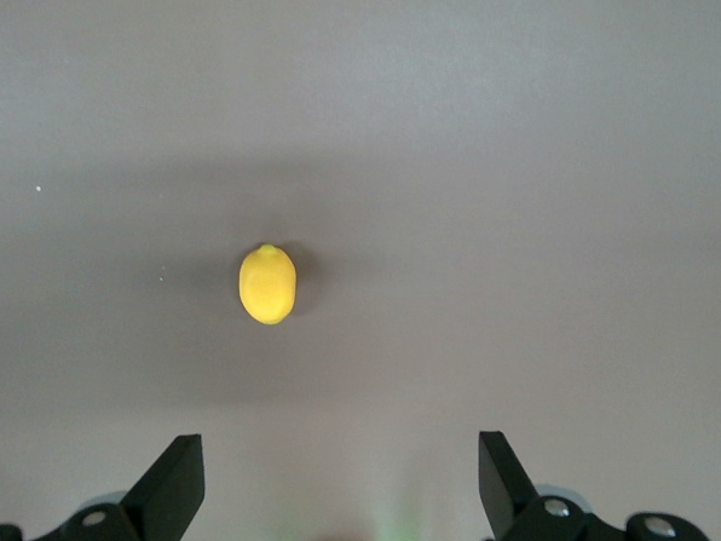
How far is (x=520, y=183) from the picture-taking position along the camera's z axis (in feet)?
1.723

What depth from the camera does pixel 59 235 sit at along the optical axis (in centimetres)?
53.9

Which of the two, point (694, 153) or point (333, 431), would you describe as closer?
point (694, 153)

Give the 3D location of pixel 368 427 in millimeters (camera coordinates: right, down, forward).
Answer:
(11, 211, 627)

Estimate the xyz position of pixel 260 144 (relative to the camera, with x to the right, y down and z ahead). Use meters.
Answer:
(-0.108, -0.137, 0.510)

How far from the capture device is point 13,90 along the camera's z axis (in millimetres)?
491

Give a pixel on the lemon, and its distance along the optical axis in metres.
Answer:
(269, 285), 0.510 metres

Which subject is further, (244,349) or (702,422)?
(702,422)

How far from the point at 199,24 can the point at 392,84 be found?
20.4 centimetres

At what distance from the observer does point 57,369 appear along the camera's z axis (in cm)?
59.4

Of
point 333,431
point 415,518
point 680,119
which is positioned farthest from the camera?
point 415,518

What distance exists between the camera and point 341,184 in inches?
20.65

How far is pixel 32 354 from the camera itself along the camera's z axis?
0.586 meters

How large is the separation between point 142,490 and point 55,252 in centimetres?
52.9

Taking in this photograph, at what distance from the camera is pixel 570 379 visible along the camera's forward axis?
0.606 metres

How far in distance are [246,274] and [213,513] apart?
38.6 centimetres

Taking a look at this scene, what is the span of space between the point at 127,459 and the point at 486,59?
672 millimetres

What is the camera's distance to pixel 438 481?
657 millimetres
